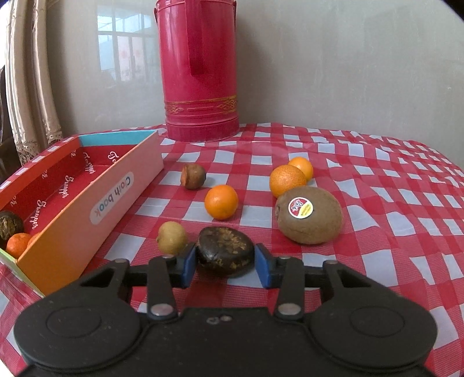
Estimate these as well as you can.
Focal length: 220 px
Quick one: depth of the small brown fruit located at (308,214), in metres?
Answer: About 0.149 metres.
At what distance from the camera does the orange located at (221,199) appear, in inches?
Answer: About 7.5 inches.
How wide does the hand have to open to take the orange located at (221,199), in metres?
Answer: About 0.031 metres.
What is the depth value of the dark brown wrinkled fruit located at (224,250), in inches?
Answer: About 4.9 inches.
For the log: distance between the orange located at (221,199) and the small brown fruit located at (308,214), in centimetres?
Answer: About 7.7 centimetres.
